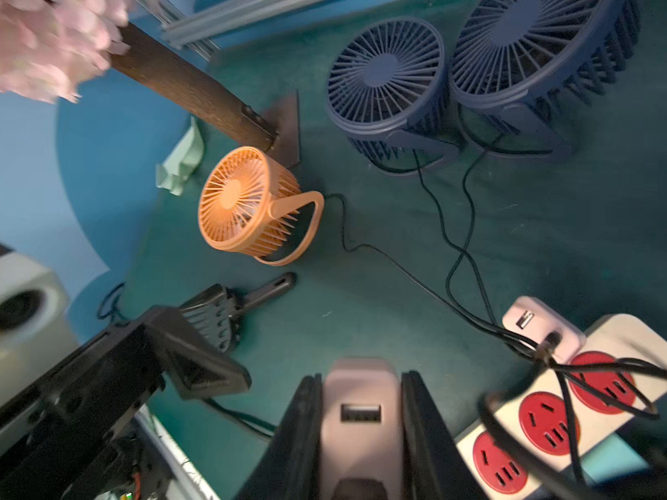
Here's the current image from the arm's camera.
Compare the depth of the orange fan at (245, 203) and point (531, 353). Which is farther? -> the orange fan at (245, 203)
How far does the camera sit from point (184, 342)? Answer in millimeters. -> approximately 193 mm
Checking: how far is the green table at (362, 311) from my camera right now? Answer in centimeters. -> approximately 33.4 cm
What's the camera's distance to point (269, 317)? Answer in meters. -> approximately 0.413 m
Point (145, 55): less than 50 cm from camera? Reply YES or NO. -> YES
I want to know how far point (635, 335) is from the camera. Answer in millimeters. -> approximately 190 mm
